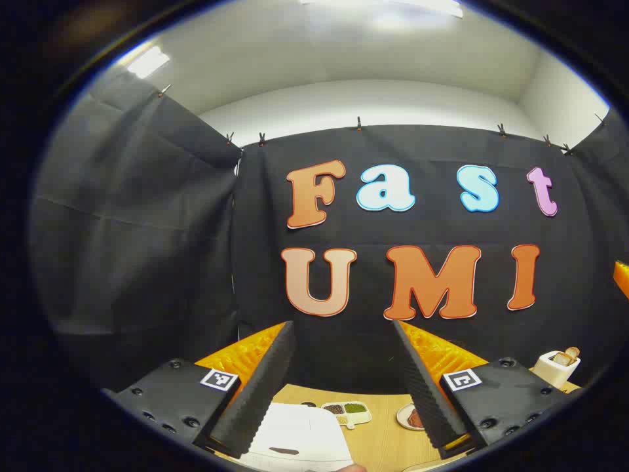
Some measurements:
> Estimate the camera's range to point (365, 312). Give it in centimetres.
Maybe 71.4cm.
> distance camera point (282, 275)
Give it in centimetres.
I'd estimate 93.9cm.
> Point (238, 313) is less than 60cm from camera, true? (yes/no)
No
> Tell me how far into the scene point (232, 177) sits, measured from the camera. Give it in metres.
Its depth is about 1.110m.
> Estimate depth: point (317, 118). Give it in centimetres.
Maybe 174.7cm.
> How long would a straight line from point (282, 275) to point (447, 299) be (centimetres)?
The distance is about 70.1cm.
